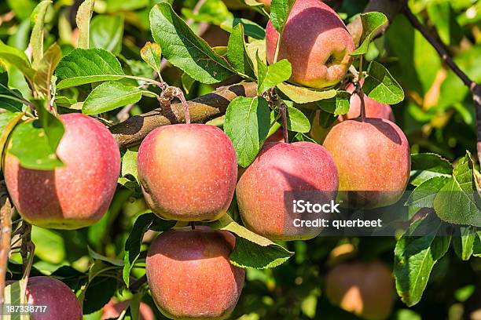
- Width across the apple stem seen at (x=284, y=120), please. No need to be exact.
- 3 millimeters.
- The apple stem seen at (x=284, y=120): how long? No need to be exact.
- 31 millimeters.
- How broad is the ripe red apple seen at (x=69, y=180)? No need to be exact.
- 75 millimeters.
